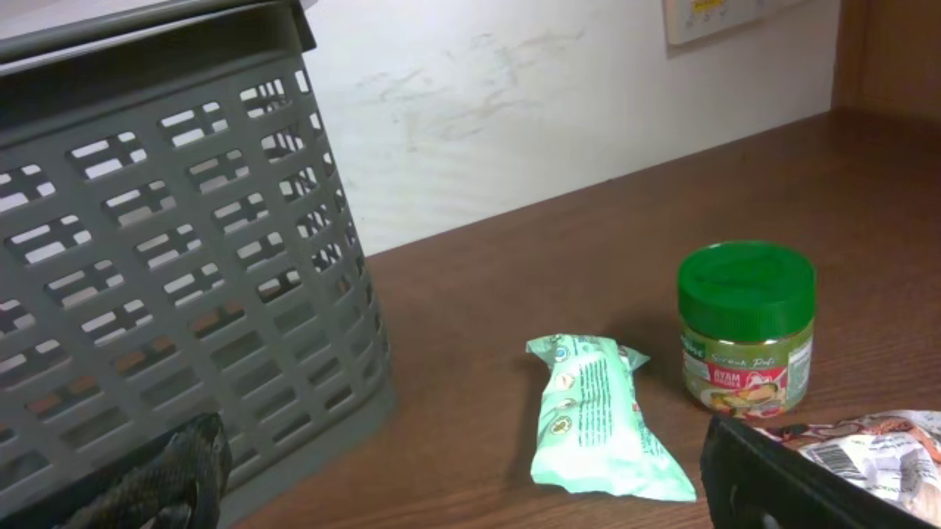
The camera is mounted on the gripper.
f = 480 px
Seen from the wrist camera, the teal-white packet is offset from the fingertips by three inches right.
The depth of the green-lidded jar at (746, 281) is ten inches.
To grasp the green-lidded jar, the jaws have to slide right.
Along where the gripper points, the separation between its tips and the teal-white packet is four inches.
